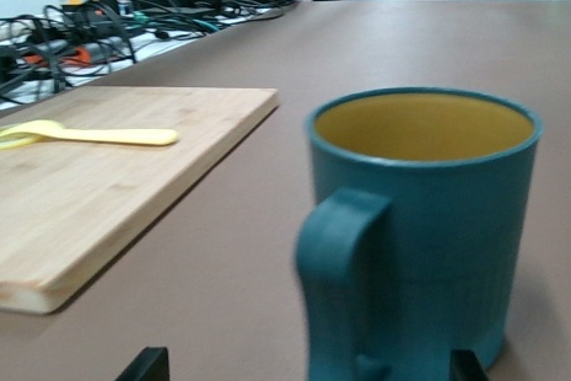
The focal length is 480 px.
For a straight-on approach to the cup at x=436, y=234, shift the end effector 1.5 in right and 1.8 in up.
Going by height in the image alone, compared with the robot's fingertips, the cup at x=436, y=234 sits higher.
